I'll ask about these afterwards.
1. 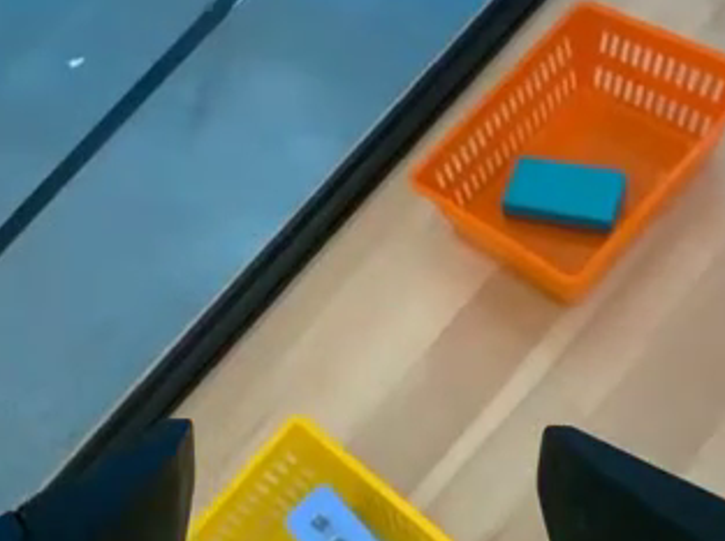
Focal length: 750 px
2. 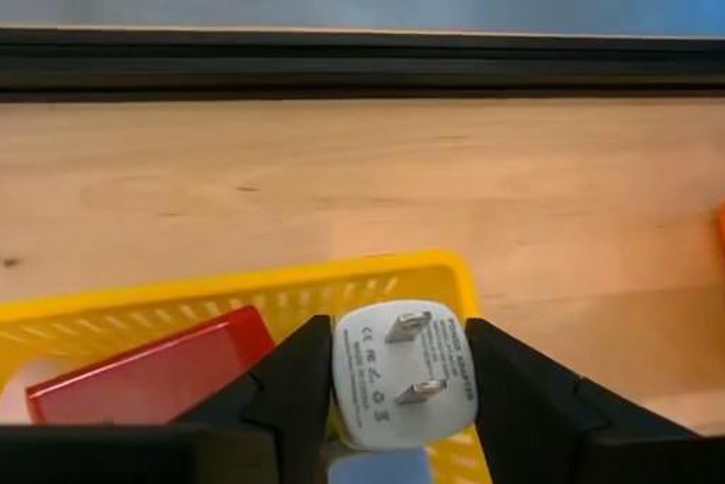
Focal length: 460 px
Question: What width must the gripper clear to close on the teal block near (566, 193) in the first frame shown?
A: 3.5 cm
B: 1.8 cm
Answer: A

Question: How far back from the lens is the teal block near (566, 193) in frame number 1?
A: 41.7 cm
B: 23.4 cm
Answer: A

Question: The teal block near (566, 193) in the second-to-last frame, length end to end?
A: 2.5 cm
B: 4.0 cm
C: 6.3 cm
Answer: C

